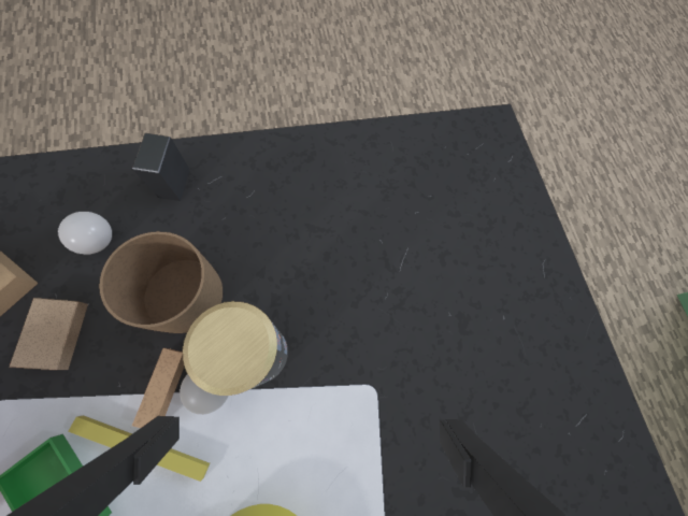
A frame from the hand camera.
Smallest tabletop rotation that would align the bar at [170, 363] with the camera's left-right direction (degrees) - 76°
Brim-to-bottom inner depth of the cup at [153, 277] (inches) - 2.6 inches
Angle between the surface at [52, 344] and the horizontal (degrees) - 0°
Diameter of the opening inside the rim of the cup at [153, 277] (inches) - 2.9 inches
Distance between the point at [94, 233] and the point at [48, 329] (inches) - 3.5 inches
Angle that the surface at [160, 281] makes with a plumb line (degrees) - 90°
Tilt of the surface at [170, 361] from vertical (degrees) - 90°
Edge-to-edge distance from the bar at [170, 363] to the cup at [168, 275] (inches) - 0.5 inches
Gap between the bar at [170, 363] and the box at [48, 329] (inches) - 3.0 inches
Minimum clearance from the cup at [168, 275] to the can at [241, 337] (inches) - 1.2 inches
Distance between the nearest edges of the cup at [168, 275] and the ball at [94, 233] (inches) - 1.8 inches
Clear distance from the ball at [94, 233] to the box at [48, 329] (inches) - 1.7 inches
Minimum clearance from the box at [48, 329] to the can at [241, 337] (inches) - 5.4 inches
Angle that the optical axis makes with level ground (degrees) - 71°
